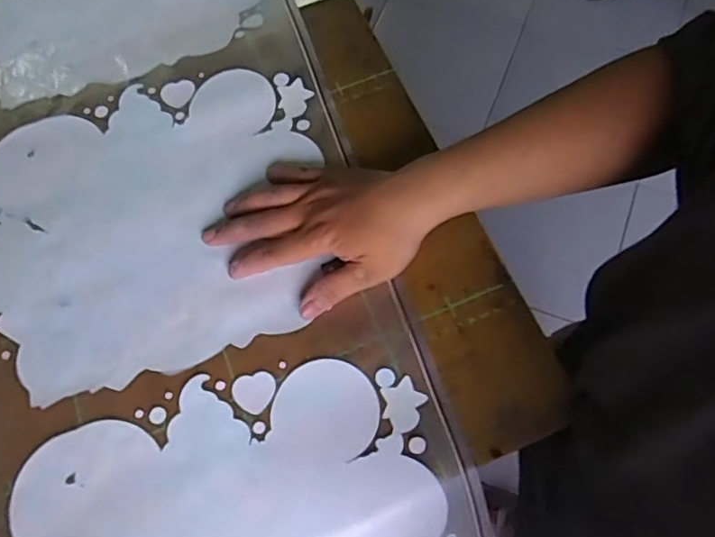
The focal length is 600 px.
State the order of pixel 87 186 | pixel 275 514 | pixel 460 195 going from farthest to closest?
pixel 87 186 > pixel 460 195 > pixel 275 514

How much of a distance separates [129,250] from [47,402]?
4.55 inches

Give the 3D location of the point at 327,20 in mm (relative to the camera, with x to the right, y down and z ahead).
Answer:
(-25, -208, 498)

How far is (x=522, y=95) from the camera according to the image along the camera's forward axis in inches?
70.74

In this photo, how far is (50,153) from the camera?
46.6 cm

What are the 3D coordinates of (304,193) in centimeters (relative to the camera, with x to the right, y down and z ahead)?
(-3.6, -5.1, 40.7)

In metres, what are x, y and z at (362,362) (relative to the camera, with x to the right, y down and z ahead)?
(0.003, 0.062, 0.391)

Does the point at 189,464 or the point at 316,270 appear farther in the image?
the point at 316,270

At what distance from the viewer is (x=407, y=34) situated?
70.85 inches

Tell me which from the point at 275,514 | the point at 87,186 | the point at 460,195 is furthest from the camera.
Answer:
the point at 87,186

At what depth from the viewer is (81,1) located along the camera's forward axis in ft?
1.74

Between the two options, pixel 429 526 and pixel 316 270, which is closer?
pixel 429 526

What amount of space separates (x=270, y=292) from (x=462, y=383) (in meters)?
0.14

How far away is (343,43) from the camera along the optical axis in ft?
1.60

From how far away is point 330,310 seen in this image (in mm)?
403

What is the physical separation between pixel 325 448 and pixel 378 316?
92 mm

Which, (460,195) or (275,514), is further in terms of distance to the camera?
(460,195)

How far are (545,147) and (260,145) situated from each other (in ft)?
0.70

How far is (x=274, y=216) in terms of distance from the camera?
41.0 centimetres

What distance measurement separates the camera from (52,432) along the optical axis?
383 millimetres

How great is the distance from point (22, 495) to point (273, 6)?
0.42 m

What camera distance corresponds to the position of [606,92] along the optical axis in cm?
37.8

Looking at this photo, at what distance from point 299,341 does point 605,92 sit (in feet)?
0.83
